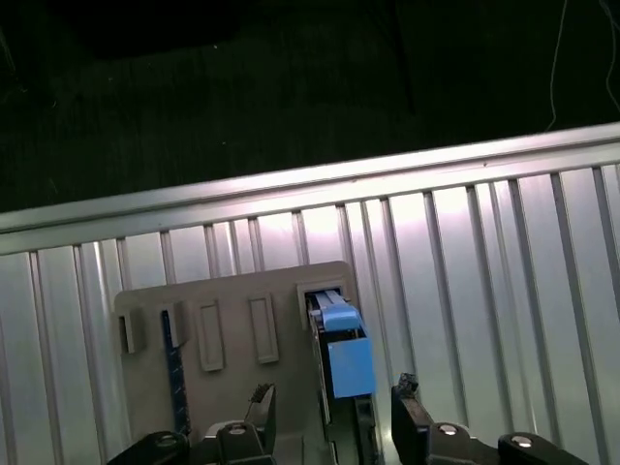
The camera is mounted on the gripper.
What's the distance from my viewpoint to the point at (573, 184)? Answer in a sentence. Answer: It's 0.347 m away.
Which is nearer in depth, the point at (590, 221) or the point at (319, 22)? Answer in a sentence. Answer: The closer one is the point at (590, 221).
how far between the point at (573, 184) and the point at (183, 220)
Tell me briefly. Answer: roughly 0.355 m
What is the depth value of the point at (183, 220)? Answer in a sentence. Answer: That's 0.341 m.
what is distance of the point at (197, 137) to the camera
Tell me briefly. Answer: 1.145 m, roughly.
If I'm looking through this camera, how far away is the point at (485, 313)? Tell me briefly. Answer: Approximately 0.342 m.
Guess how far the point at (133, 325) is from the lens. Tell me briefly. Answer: Estimated at 0.311 m.
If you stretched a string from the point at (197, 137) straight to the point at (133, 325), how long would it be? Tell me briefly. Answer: Around 0.934 m, point to point.
